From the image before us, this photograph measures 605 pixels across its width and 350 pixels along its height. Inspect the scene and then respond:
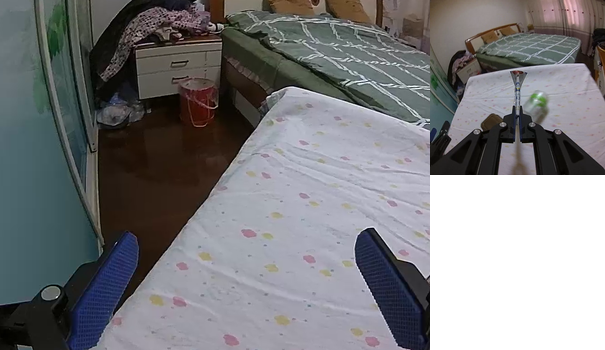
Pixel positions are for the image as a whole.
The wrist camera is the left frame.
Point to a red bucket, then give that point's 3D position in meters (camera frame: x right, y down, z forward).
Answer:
(198, 100), at (-0.107, -0.462, 1.718)

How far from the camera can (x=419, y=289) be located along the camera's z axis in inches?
2.45

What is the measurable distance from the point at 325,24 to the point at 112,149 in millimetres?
1746

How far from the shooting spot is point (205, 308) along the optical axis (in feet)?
0.544

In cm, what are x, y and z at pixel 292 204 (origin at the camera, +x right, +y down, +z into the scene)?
(6.6, 2.6, 23.7)

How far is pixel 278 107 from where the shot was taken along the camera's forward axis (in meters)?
0.355

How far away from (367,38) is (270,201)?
233.2cm

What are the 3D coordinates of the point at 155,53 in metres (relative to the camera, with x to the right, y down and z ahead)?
(-0.386, -0.756, 1.633)

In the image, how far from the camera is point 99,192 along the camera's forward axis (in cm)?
134.6

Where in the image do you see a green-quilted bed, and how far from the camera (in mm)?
(383,70), 1231 mm

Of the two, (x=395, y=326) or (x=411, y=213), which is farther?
(x=411, y=213)

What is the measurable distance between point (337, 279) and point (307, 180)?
0.109 meters

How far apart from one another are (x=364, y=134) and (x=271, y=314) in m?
0.252

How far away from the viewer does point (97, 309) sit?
0.077 meters

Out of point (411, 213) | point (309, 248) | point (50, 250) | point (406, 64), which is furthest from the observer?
point (406, 64)

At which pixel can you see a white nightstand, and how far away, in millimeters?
(177, 67), 1748 millimeters

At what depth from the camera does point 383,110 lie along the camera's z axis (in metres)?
0.818

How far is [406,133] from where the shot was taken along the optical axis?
0.982ft

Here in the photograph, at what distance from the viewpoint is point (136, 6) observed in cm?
156.1

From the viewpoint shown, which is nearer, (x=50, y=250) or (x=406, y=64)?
(x=50, y=250)
